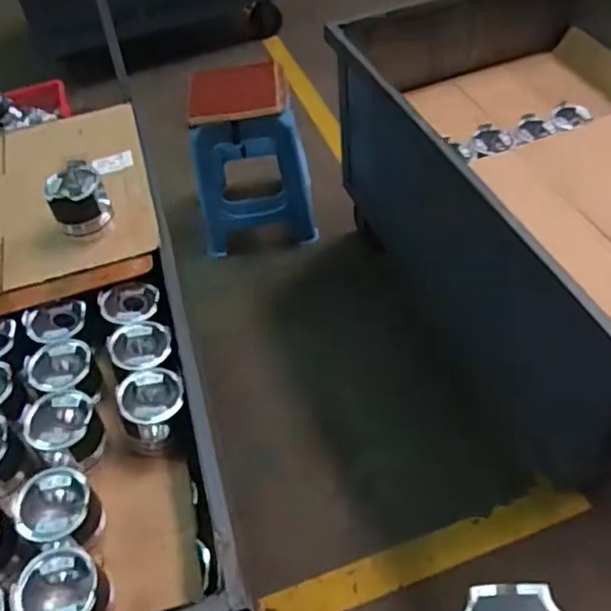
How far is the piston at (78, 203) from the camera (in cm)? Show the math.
Edge pixels: (67, 162), (101, 230)
Actual size ≈ 13.2 cm
Apparent size = √((101 - 67)² + (230 - 162)²) = 76 px
Focal length ≈ 630 px
Distance = focal length × actual size / apparent size = 630 × 13.2 / 76 = 109.4 cm
